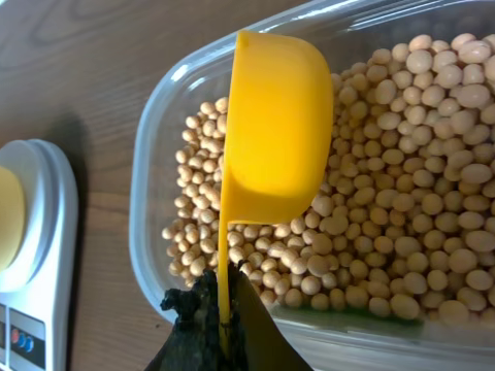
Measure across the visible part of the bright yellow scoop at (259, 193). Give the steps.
True size: about 2.7 cm
Edge pixels: (221, 190), (312, 199)
Size in pixels = sqrt((312 - 221)^2 + (199 - 190)^2) = 91 px
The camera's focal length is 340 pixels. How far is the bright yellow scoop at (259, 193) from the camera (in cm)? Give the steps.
Depth = focal length * true size / size in pixels = 340 * 2.7 / 91 = 10.1 cm
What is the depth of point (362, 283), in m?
0.115
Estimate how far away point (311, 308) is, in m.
0.118
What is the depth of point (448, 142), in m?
0.105
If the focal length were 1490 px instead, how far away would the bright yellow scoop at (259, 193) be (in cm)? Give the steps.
Depth = focal length * true size / size in pixels = 1490 * 2.7 / 91 = 44.2 cm
